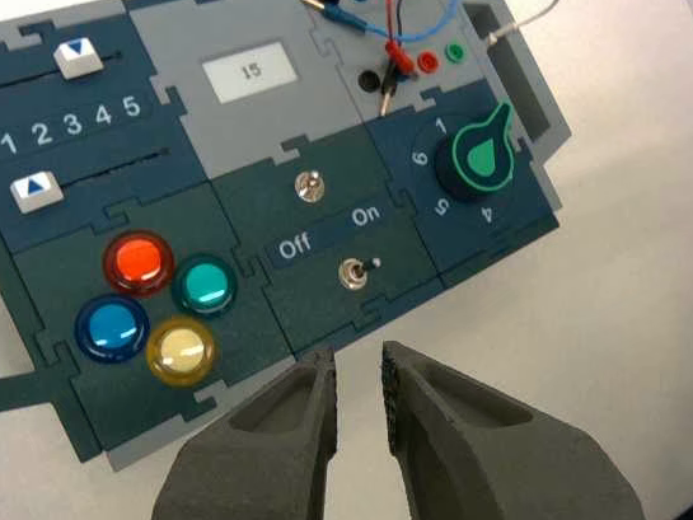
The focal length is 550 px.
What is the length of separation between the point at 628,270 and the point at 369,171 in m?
0.305

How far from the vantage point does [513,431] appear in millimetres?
86

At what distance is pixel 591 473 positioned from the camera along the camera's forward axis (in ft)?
0.244

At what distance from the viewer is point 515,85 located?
390 mm

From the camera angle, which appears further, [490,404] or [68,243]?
[68,243]

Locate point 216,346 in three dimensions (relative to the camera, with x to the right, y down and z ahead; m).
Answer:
(-0.064, 0.043, 0.269)

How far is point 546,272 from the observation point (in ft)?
1.531

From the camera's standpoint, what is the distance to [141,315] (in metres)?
0.255

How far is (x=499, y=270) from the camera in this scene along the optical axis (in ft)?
1.476

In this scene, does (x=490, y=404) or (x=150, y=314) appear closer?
(x=490, y=404)

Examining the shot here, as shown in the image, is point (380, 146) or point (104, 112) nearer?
point (104, 112)

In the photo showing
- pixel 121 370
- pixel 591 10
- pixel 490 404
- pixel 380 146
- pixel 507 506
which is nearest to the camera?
pixel 507 506

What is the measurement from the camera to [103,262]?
0.839 feet

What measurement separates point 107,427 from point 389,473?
0.681 ft

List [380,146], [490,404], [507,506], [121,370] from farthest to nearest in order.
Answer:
[380,146], [121,370], [490,404], [507,506]

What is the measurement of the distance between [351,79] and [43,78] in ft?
0.544

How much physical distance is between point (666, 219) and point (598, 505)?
54.0 centimetres

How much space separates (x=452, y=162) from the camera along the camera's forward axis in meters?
0.321

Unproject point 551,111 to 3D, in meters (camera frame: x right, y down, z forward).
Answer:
(0.139, -0.102, 0.384)

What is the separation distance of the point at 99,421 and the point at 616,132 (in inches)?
19.87

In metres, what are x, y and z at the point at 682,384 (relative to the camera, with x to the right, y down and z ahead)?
(0.297, 0.111, 0.496)

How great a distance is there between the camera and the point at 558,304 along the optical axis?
0.464 m

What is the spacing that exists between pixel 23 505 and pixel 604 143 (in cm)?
53.8
